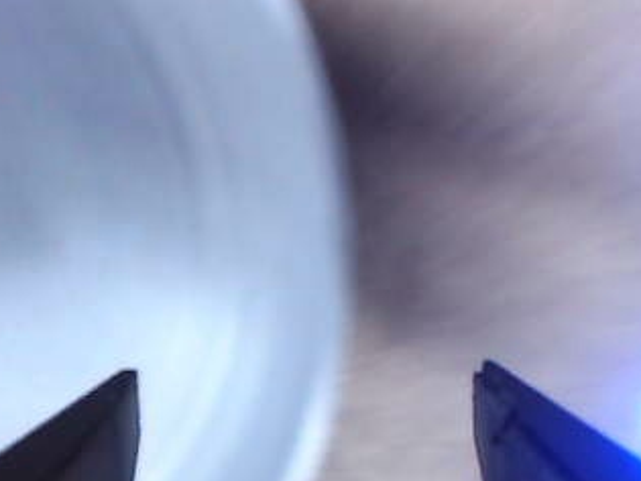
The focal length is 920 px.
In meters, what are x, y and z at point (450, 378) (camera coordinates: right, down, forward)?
(0.025, 0.027, 0.180)

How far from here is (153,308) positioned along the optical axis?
0.176 m

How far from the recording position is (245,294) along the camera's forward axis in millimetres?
173

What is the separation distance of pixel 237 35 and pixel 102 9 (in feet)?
0.080

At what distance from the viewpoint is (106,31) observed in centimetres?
16.2

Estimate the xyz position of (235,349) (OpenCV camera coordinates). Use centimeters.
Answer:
(-1.6, 2.1, 17.5)

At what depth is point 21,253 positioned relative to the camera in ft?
0.571

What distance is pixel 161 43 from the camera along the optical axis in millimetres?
161

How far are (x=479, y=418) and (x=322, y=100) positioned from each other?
7.0 cm

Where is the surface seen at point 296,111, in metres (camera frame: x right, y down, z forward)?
(-0.004, -0.023, 0.160)

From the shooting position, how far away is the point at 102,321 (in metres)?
0.177

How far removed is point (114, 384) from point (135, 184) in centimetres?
6.7

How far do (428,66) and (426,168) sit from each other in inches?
0.73

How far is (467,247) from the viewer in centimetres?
17.3

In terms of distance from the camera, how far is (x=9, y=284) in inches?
6.93

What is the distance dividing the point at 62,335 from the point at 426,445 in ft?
0.243

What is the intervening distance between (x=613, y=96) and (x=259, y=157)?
0.064m

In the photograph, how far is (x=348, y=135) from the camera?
16.8 cm
